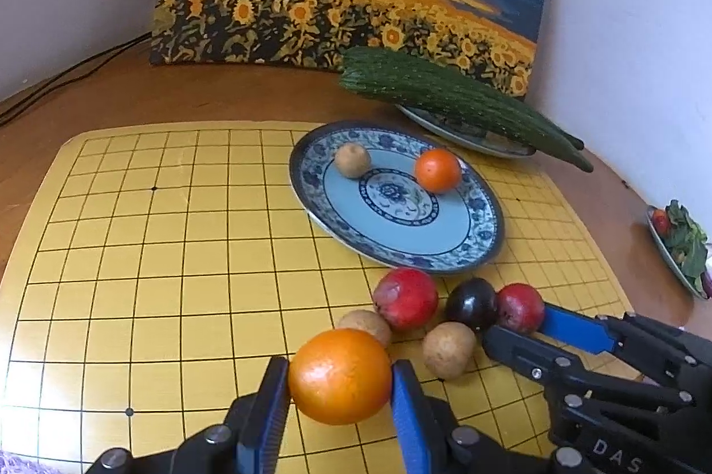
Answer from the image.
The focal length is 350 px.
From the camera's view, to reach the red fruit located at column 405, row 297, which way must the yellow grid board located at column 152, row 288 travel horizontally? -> right
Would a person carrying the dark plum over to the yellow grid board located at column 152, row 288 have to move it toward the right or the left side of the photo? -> left
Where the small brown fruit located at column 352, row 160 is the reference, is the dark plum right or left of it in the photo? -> right
